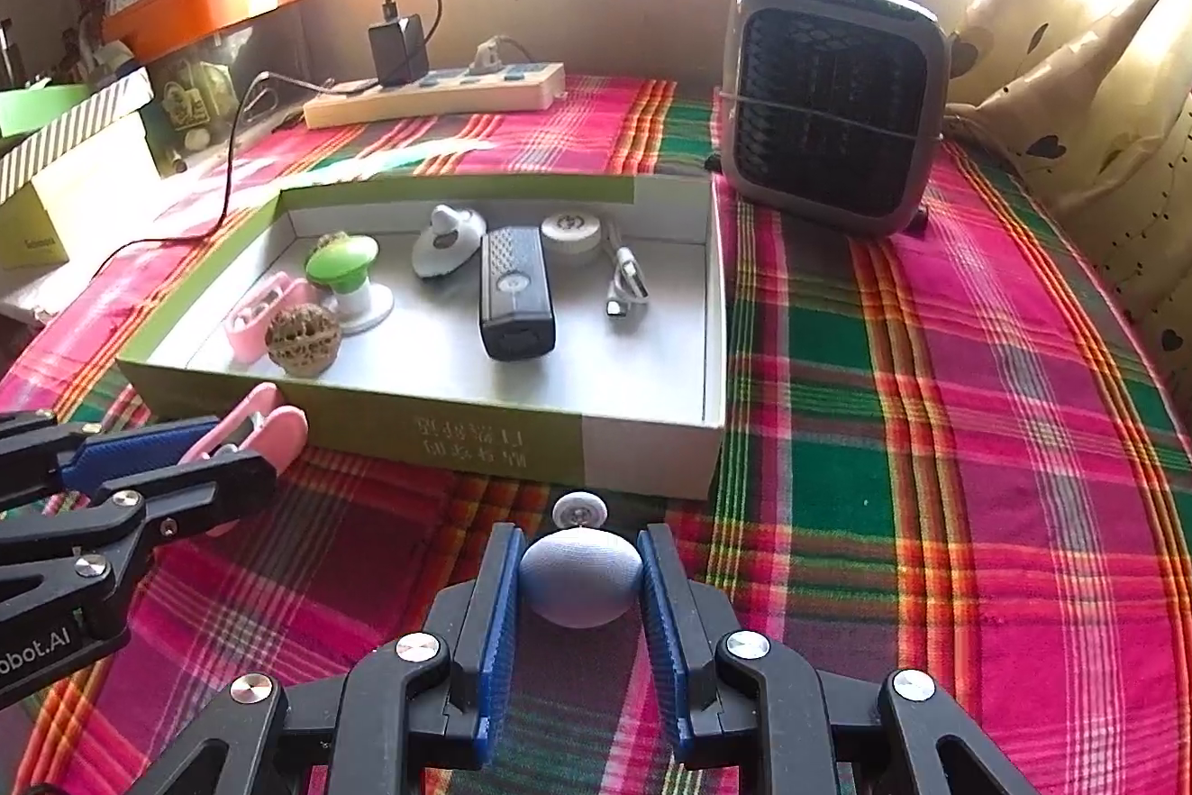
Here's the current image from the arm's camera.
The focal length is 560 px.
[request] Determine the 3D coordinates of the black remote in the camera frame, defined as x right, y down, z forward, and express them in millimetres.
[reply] -21, -34, 196
